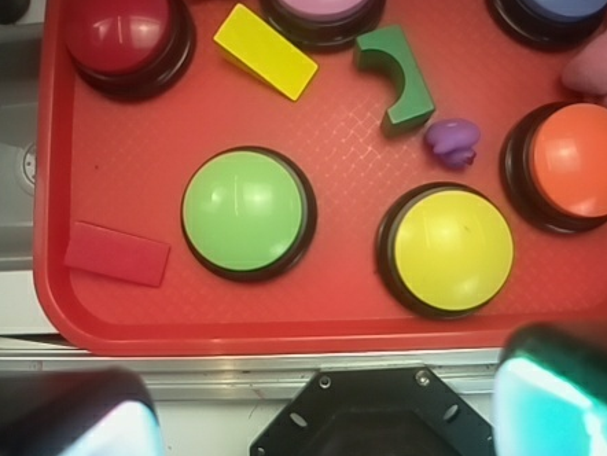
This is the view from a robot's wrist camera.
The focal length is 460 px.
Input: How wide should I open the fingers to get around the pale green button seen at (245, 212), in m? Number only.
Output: 0.079
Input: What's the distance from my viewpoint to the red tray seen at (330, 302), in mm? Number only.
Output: 290
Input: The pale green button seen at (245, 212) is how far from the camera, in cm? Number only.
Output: 26.0
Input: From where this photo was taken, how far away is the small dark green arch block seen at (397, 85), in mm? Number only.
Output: 289
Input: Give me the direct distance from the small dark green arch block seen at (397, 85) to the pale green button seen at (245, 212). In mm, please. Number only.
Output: 127
